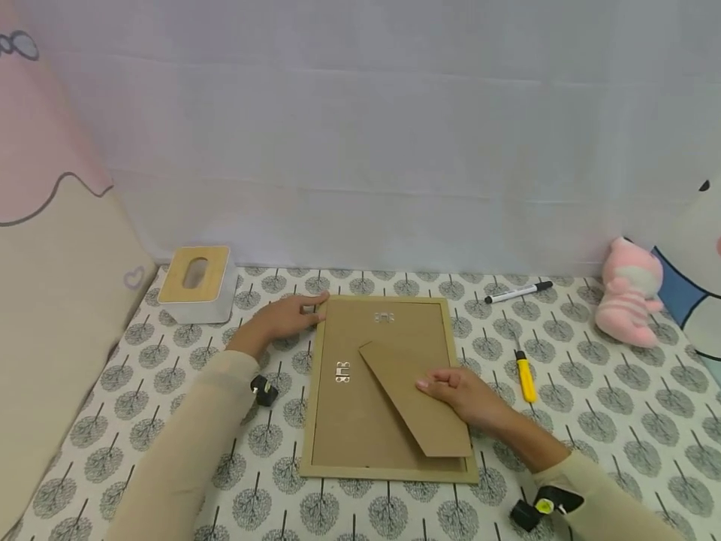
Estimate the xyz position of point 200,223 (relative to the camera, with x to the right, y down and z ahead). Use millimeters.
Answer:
(-300, -98, 659)

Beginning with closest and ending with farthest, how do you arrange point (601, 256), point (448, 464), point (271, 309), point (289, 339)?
point (448, 464)
point (271, 309)
point (289, 339)
point (601, 256)

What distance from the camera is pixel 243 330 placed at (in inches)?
20.79

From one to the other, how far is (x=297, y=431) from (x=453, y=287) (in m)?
0.40

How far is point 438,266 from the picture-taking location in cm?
72.4

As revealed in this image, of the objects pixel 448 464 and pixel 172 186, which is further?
pixel 172 186

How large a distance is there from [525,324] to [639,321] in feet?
0.54

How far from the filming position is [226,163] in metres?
0.58

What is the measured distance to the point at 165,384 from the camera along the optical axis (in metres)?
0.57

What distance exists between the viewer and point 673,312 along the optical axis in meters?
0.66

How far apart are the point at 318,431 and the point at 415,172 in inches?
18.17

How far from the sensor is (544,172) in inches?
22.92

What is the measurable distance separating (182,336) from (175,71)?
0.46 m

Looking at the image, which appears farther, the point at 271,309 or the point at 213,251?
the point at 213,251

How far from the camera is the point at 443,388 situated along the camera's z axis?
48.9 centimetres

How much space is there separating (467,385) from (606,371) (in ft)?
0.91

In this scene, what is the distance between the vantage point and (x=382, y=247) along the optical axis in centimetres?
69.6

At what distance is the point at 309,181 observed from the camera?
605mm

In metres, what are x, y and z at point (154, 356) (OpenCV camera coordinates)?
(-0.352, 0.163, 0.599)

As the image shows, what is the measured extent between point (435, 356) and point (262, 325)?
28.5 centimetres

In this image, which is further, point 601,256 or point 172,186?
point 601,256

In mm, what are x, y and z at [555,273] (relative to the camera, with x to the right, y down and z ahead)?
(389, 7, 731)

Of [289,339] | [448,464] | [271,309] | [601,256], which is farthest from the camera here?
[601,256]
